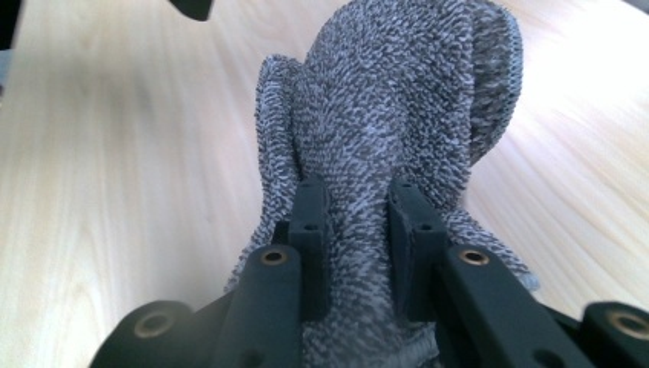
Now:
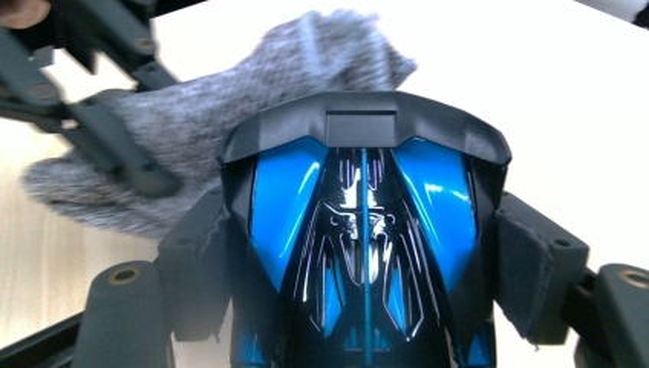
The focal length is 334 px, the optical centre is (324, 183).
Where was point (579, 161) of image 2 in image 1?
[564, 111]
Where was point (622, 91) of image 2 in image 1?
[613, 60]
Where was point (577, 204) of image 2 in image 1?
[556, 142]
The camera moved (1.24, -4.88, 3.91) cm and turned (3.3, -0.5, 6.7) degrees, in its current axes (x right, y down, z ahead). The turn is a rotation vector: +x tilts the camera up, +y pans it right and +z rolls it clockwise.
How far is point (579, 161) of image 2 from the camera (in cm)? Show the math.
Same point in image 1: (564, 111)
Lens distortion: small
Corrected for the turn = (564, 111) rotated by (-3.3, 0.5, -6.7) degrees = (556, 103)
Parallax in y = 103 - 161 = -58 px
Pixels from centre = 103 - 183 = -80 px
Depth = (focal length * move down - pixels from centre * move ahead) / parallax = (334 * (-4.88) - (-80) * 3.91) / (-58) = (-1629.92 - (-312.8)) / (-58) = -1317.12 / (-58) = 22.7 cm
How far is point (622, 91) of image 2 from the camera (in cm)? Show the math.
Same point in image 1: (613, 60)
Lens distortion: small
Corrected for the turn = (613, 60) rotated by (-3.3, 0.5, -6.7) degrees = (597, 48)
Parallax in y = 48 - 91 = -43 px
Pixels from centre = 48 - 183 = -135 px
Depth = (focal length * move down - pixels from centre * move ahead) / parallax = (334 * (-4.88) - (-135) * 3.91) / (-43) = (-1629.92 - (-527.85)) / (-43) = -1102.07 / (-43) = 25.6 cm
